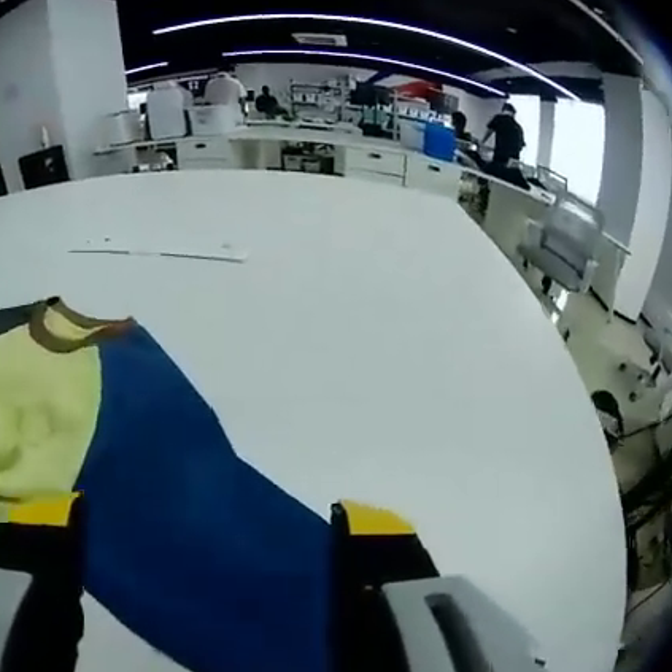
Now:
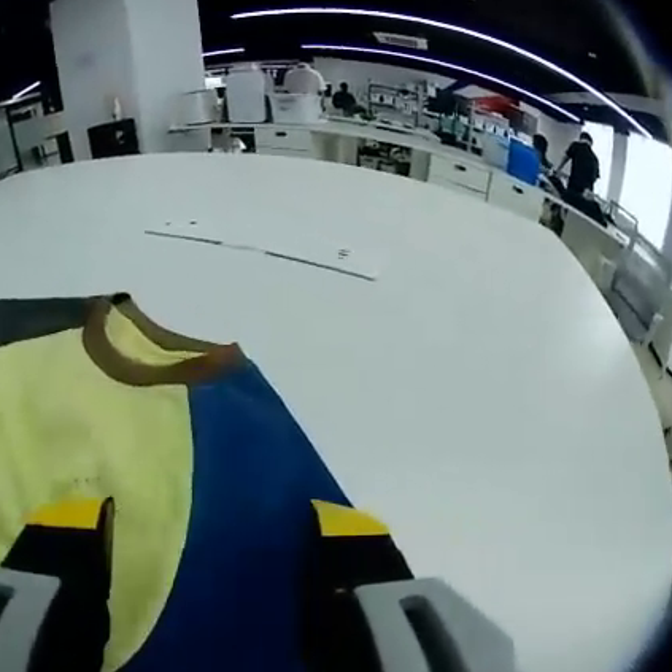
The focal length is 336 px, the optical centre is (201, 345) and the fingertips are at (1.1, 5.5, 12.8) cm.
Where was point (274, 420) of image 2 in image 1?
[158, 362]
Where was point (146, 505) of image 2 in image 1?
[80, 427]
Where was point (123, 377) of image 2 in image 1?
[58, 349]
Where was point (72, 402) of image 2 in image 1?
[25, 369]
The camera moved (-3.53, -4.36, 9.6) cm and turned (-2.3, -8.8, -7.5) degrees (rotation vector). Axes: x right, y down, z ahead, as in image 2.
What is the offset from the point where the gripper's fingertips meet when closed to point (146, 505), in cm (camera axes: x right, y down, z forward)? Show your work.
Match in image 1: (80, 427)
Lens distortion: too large to triangulate
Depth ≈ 14.6 cm
Right of the camera ≈ -2.6 cm
Down from the camera ≈ 7.7 cm
Offset = (right, down, depth) − fingertips = (-2.6, 7.7, 14.6) − (1.1, 5.5, 12.8) = (-3.7, 2.2, 1.8) cm
Would closing now pinch that exact spot? no
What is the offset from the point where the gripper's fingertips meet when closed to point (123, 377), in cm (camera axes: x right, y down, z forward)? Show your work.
Match in image 1: (58, 349)
Lens distortion: small
Corrected for the turn = (58, 349) rotated by (2.3, 8.8, 7.5) degrees = (117, 321)
Disparity in y = 321 − 377 = -56 px
Pixels from centre = 321 − 345 = -24 px
Depth = (focal length × move down − pixels from centre × move ahead) / disparity = (336 × (-4.36) − (-24) × 9.6) / (-56) = (-1464.96 − (-230.4)) / (-56) = -1234.56 / (-56) = 22.0 cm
Right of the camera ≈ -5.3 cm
Down from the camera ≈ 2.1 cm
Offset = (right, down, depth) − fingertips = (-5.3, 2.1, 22.0) − (1.1, 5.5, 12.8) = (-6.4, -3.4, 9.2) cm
Would closing now pinch that exact spot? no
